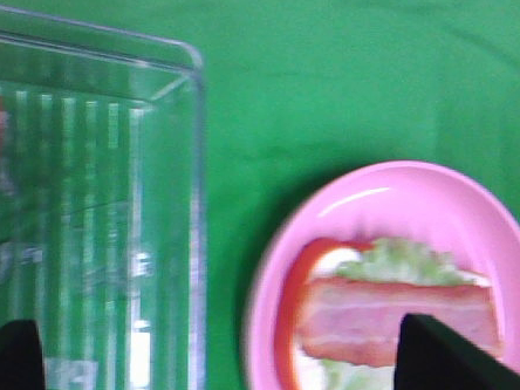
the plate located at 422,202 left/right of gripper ... Right
remaining end effector advance to the plate ... 0.23 metres
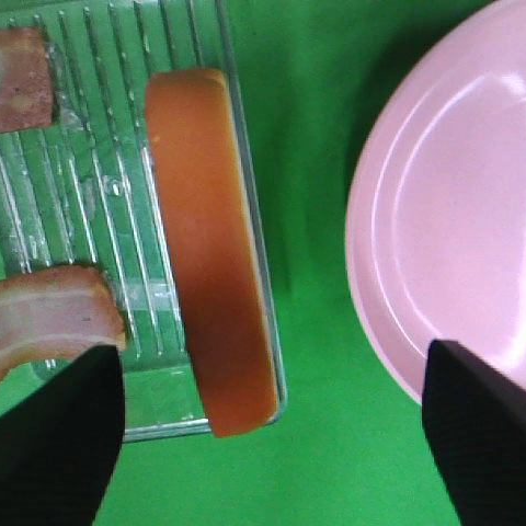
the plate located at 487,205 left/right of gripper ... Right
remaining end effector advance to the bacon located at 53,312 ... 0.13 metres
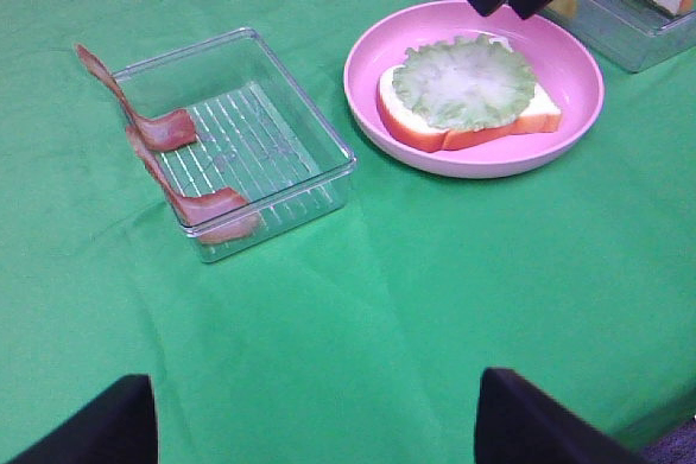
the bacon located at 164,133 left/right of gripper ... Left
remaining end effector advance to the bacon located at 164,133 ... 0.41 metres
